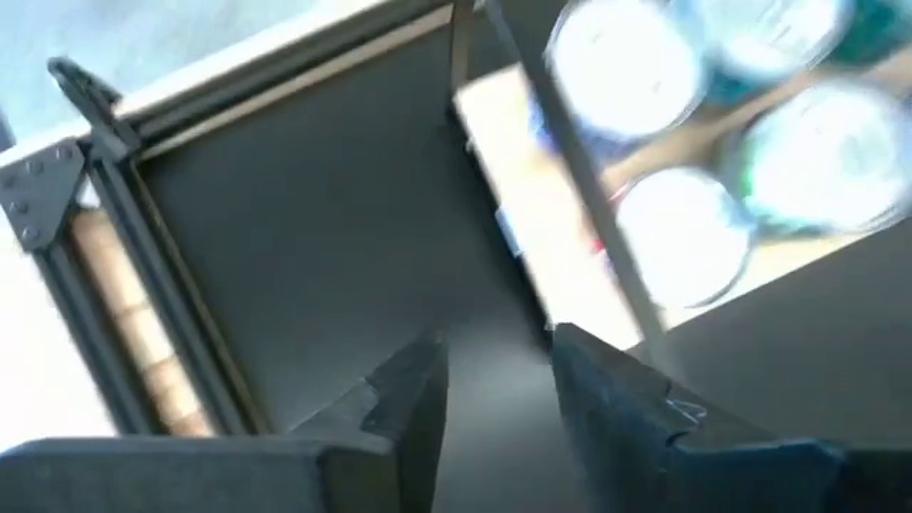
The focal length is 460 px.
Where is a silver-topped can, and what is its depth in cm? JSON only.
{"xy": [686, 223], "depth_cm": 27.2}
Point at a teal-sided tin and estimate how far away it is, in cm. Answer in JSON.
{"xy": [764, 40], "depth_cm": 24.1}
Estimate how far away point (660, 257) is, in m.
0.275
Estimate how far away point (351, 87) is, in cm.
33.8
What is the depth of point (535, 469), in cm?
32.7
